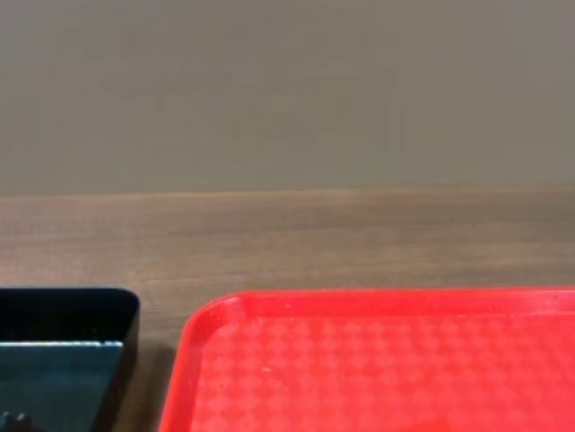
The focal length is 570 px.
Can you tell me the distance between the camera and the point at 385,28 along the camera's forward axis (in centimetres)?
55.7

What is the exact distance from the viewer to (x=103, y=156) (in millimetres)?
591

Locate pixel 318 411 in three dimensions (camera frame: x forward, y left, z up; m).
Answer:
(0.322, -0.018, -0.113)

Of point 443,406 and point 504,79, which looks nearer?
point 443,406

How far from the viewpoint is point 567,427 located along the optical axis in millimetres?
304

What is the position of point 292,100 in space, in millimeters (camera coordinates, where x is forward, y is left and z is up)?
(581, -7, 115)

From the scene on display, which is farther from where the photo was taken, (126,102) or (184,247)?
(126,102)

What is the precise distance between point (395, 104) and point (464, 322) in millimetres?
276

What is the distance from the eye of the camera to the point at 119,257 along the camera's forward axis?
1.597 ft

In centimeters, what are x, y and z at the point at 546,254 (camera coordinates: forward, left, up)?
(48.5, -23.0, -3.4)

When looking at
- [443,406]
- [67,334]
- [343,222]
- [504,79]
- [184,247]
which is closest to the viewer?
[443,406]

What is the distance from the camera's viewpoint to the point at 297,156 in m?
0.609

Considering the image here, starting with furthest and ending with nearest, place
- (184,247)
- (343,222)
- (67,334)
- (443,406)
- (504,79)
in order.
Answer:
1. (504,79)
2. (343,222)
3. (184,247)
4. (67,334)
5. (443,406)

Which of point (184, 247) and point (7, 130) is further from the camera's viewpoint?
point (7, 130)

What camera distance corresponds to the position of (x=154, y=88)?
56.6cm

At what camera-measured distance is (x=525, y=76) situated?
1.936 ft

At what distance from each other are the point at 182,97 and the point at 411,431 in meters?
0.393

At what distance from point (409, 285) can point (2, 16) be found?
42.2 centimetres

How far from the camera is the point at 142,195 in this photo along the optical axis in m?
0.606

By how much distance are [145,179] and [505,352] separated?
400 mm

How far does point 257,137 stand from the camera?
1.953 ft

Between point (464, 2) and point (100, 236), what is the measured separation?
409 mm

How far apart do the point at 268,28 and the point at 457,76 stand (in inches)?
7.82
